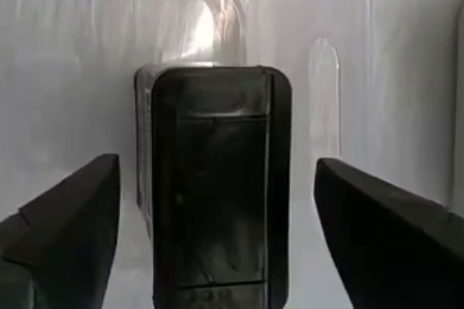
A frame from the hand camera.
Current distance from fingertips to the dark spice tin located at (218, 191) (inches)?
0.5 inches
